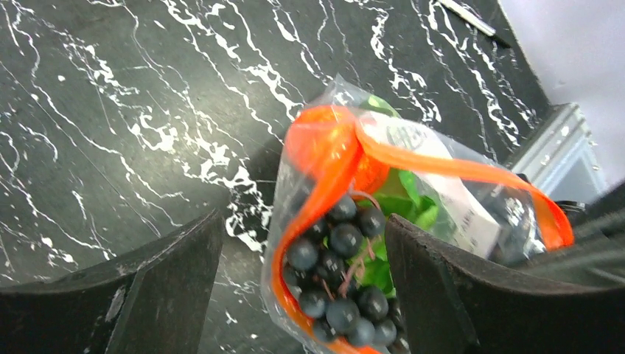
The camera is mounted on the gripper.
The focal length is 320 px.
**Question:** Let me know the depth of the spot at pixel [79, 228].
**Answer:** 28.7 cm from the camera.

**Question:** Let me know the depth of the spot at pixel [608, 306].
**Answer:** 4.1 cm from the camera.

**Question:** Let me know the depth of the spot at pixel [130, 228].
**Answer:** 30.3 cm from the camera.

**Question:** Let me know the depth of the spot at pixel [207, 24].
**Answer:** 33.1 cm from the camera.

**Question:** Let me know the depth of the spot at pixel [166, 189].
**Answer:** 31.5 cm from the camera.

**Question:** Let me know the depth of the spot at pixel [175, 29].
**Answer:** 31.9 cm from the camera.

